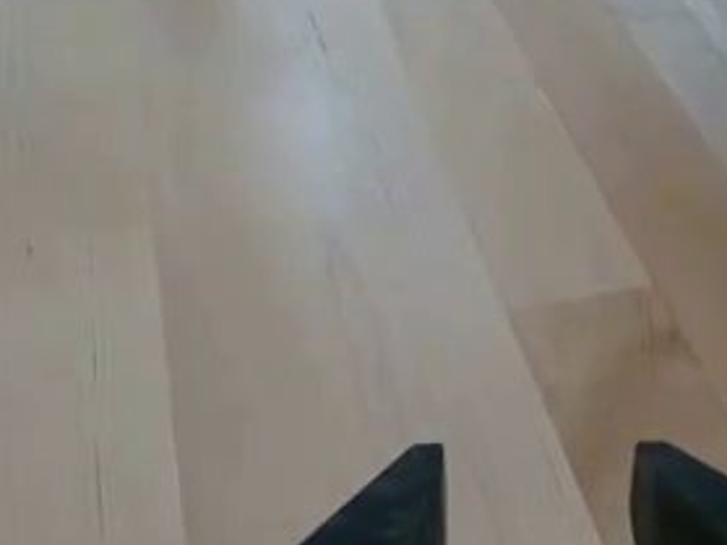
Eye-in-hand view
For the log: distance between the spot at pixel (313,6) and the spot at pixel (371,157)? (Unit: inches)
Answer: 3.7 in
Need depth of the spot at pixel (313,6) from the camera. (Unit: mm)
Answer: 349 mm
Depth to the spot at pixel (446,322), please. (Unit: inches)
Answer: 9.5 in
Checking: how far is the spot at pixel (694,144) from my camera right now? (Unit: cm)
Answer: 29.9 cm
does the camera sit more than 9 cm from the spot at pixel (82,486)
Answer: yes
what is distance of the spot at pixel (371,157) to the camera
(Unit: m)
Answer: 0.287 m
